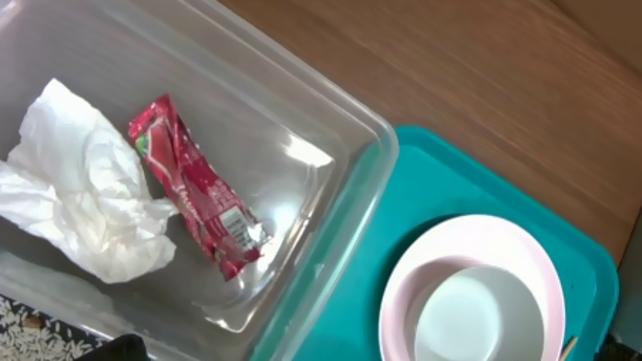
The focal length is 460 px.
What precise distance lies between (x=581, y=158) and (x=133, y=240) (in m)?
0.420

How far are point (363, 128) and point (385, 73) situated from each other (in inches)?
5.06

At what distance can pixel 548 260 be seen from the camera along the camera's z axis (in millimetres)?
402

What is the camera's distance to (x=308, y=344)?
0.368 metres

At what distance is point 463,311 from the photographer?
393 millimetres

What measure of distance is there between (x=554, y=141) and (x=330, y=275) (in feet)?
0.990

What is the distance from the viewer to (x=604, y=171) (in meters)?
0.459

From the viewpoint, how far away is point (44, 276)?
0.315m

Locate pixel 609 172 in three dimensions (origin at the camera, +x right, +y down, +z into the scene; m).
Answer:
(0.309, -0.009, 0.462)

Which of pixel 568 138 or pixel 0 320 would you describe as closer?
pixel 0 320

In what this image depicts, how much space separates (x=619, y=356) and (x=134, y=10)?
371mm

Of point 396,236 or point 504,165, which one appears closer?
point 396,236

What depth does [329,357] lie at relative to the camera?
37.1 centimetres

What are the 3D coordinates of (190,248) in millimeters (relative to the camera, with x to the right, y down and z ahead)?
(-95, 50, 352)

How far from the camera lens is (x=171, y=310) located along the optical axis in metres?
0.347

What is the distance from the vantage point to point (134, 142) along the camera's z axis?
0.339 meters

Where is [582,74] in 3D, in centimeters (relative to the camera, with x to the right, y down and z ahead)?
(27.6, -11.2, 46.2)

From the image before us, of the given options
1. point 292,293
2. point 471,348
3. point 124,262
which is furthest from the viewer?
point 471,348

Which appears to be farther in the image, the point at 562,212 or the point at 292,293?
the point at 562,212

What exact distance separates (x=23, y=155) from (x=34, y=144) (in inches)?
0.45

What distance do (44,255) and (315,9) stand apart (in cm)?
27.4

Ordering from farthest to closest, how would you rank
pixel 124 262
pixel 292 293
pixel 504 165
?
1. pixel 504 165
2. pixel 292 293
3. pixel 124 262

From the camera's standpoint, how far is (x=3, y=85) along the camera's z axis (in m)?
0.338
